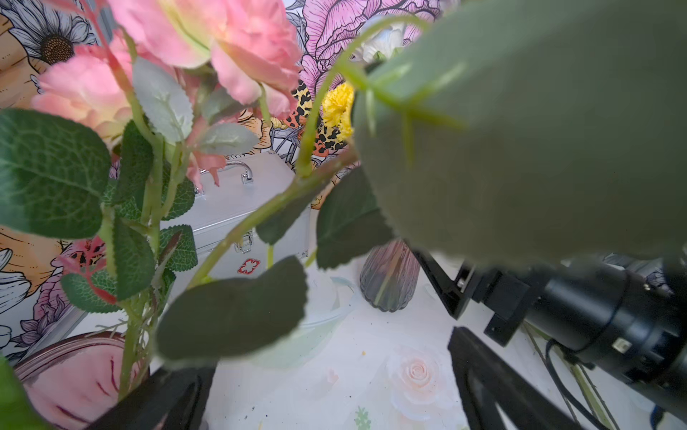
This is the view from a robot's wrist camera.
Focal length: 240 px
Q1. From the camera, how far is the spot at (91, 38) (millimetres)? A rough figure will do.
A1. 403

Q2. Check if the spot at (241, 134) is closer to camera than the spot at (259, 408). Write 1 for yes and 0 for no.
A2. 1

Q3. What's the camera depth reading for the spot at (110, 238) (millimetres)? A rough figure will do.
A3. 93

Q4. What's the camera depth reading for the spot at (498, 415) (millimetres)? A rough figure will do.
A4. 79

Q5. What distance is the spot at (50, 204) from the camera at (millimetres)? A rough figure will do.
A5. 74

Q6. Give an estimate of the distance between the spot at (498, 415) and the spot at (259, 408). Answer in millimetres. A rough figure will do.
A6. 348

